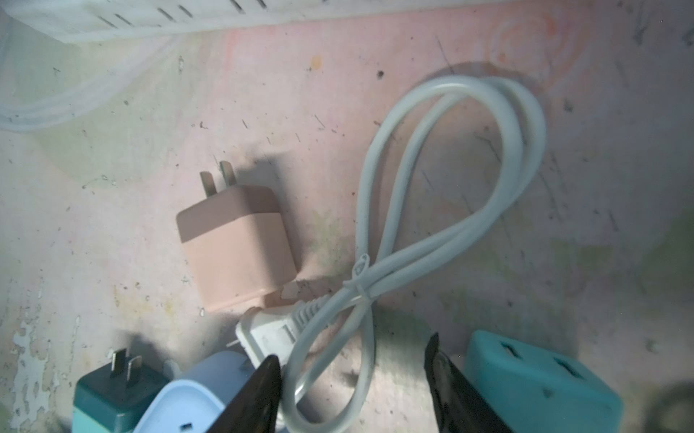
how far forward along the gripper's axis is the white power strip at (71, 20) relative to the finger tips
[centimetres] Approximately 11.2 cm.
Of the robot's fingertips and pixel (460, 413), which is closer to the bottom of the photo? Pixel (460, 413).
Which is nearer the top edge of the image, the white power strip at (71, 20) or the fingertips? The white power strip at (71, 20).
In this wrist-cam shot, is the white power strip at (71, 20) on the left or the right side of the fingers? Left.
